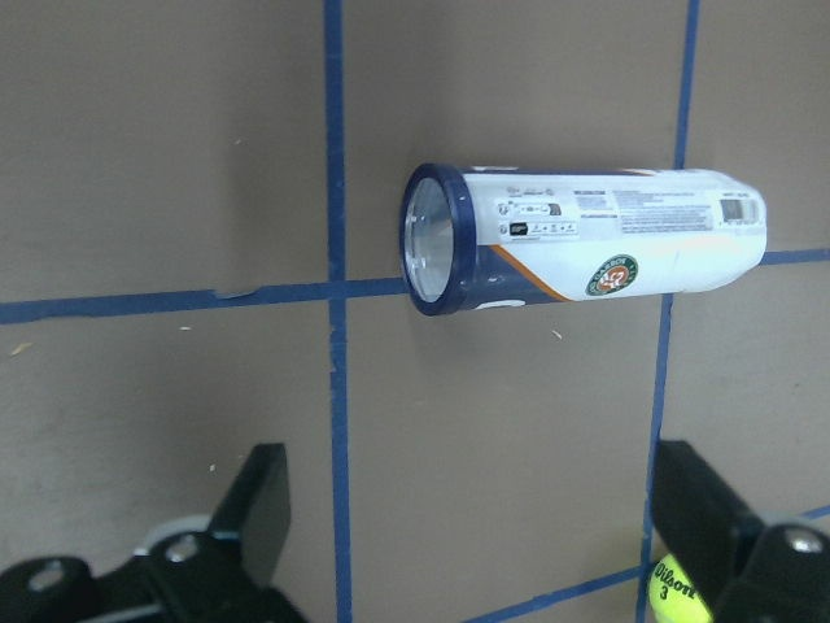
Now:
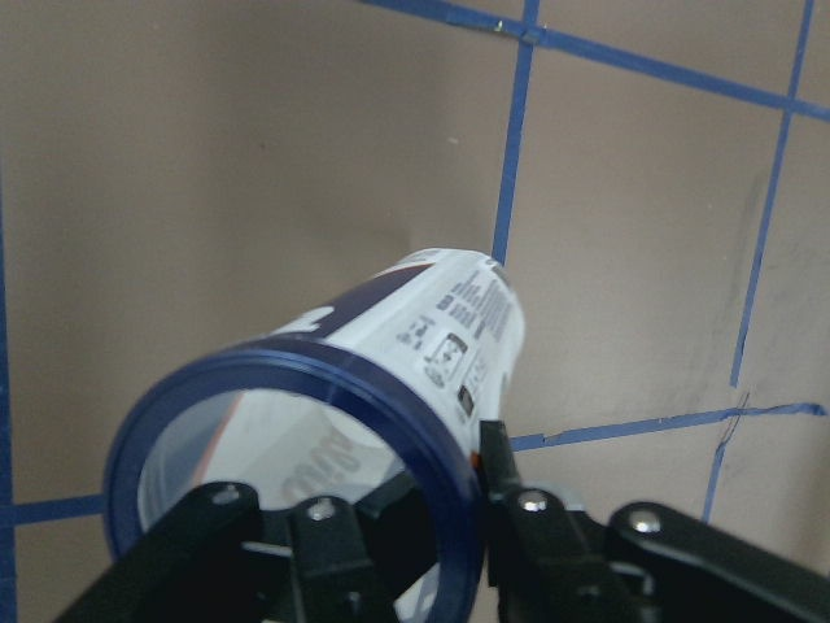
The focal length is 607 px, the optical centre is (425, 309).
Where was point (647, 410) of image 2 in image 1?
[814, 241]
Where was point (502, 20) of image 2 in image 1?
out of view
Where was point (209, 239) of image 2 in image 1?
[471, 68]
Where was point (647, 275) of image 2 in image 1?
[808, 111]
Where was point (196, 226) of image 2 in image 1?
[462, 57]
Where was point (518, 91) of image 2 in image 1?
out of view
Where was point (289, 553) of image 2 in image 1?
on the gripper
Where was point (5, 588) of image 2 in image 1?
[340, 350]
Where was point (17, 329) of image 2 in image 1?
[348, 137]
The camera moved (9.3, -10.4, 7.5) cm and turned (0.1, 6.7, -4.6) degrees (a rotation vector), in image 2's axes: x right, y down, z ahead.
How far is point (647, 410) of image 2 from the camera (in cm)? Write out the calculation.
Match in image 1: (814, 241)
Lens distortion: small
Without the rotation = (814, 241) rotated by (-0.1, -6.7, 4.6) degrees = (724, 273)
Disparity in y = 273 − 410 = -137 px
Pixels from centre = 273 − 309 = -36 px
Depth = (focal length × move down − pixels from centre × move ahead) / disparity = (607 × (-10.4) − (-36) × 7.5) / (-137) = (-6312.8 − (-270)) / (-137) = -6042.8 / (-137) = 44.1 cm
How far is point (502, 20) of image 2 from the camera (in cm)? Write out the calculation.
Match in image 1: out of view, so can't triangulate
Depth by eye ≈ 31.6 cm
